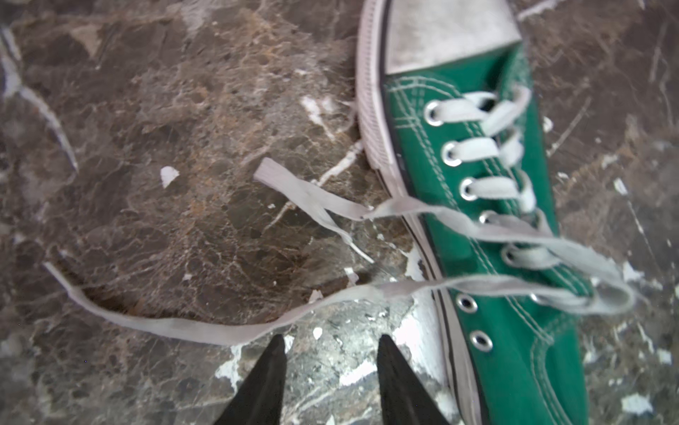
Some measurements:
1. What is the Euclidean distance between the point at (355, 355) and the point at (388, 101) (centimetres)?
about 13.2 cm
2. Which one is more distant from the lens: the point at (297, 155) or the point at (443, 203)?
the point at (297, 155)
3. Can you measure the point at (563, 230) to the point at (443, 203) (centimetres)?
about 11.7 cm
